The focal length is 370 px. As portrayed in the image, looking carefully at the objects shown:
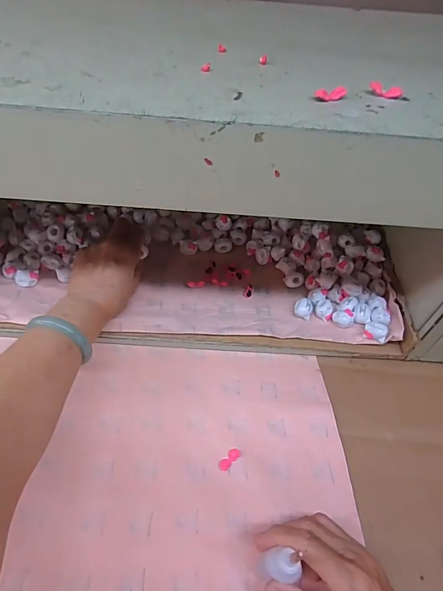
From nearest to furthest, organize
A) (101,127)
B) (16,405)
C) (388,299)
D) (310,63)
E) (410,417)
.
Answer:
(101,127) < (16,405) < (310,63) < (410,417) < (388,299)

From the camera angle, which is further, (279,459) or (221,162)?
(279,459)

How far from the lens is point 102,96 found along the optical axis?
23.7 centimetres

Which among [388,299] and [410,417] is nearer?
[410,417]

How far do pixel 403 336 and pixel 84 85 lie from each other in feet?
1.339

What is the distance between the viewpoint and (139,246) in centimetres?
44.8

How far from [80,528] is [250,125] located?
0.355 meters

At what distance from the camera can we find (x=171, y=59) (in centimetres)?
28.5

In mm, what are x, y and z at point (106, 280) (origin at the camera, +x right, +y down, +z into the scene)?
(-129, -17, 409)

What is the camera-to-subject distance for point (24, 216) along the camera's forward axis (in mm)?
529

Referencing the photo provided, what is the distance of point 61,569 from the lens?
30.3 centimetres

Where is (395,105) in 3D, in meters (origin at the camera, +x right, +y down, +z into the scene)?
(0.122, -0.132, 0.256)

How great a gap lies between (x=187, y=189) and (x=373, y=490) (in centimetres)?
33.5

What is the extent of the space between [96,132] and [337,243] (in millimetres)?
374

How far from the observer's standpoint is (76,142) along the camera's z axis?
0.243 m

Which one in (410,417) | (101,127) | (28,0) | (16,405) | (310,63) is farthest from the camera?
(410,417)

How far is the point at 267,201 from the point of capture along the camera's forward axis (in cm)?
27.3

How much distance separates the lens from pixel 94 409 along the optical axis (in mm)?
392

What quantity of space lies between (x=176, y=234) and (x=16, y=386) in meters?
0.320

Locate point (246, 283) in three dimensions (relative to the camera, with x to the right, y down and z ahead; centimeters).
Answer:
(3.4, -1.7, 50.2)

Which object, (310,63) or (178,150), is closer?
(178,150)

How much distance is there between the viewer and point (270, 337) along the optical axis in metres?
0.442

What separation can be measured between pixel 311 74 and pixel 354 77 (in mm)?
33
